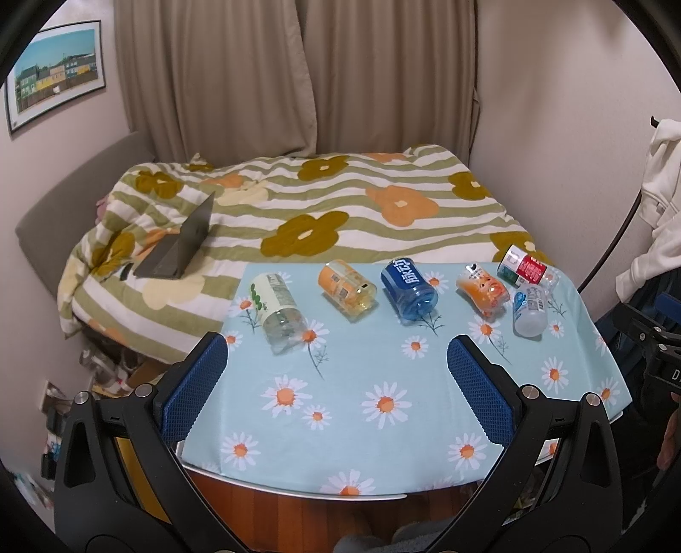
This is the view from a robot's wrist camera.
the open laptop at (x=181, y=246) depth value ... 70.0cm
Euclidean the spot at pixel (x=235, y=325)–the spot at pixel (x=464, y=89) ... 161.8cm
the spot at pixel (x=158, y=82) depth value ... 101.1cm
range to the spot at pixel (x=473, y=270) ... 39.8cm
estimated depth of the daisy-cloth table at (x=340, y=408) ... 30.0cm
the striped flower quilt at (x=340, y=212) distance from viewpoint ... 91.3cm
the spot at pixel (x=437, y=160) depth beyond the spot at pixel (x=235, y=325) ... 86.0cm
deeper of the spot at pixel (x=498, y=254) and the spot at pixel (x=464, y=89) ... the spot at pixel (x=464, y=89)
